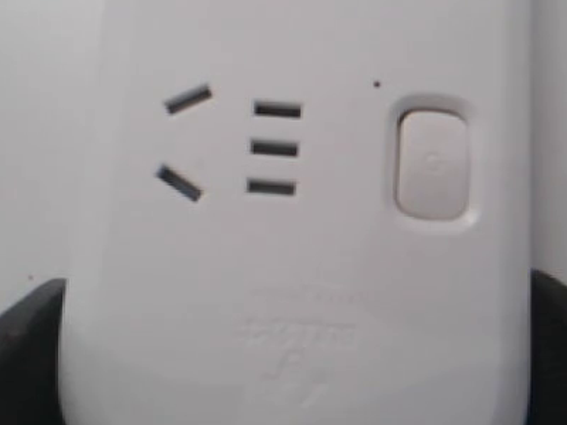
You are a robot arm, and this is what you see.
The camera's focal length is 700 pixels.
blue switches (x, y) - no blue switches in view
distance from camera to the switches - 10.9 cm
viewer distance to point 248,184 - 10.8 cm
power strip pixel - 304,285
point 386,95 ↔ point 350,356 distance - 4.1 cm
